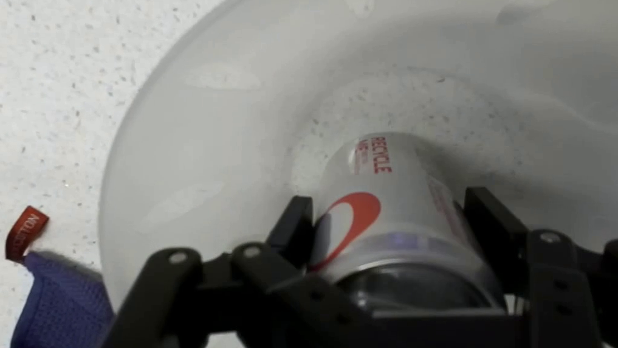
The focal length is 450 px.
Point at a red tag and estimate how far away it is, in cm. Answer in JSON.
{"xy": [27, 233], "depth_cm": 24.1}
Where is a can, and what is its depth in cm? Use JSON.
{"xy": [398, 219], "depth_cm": 12.7}
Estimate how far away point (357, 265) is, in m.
0.12
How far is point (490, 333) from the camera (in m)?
0.09
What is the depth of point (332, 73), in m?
0.19
